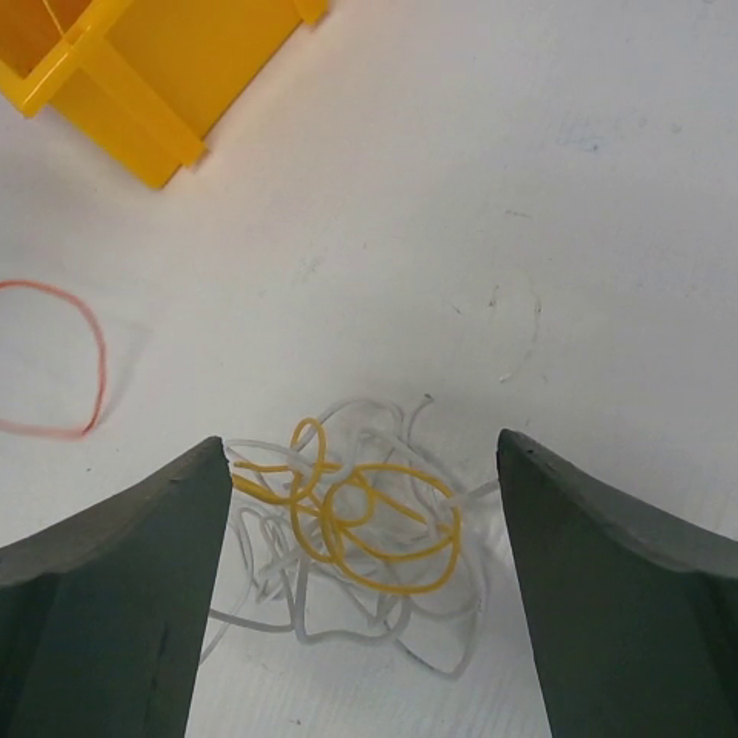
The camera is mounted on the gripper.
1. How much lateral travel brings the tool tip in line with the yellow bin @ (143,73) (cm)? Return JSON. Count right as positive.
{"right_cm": -9.1}
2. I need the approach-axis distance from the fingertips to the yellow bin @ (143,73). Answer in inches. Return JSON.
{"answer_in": 6.7}
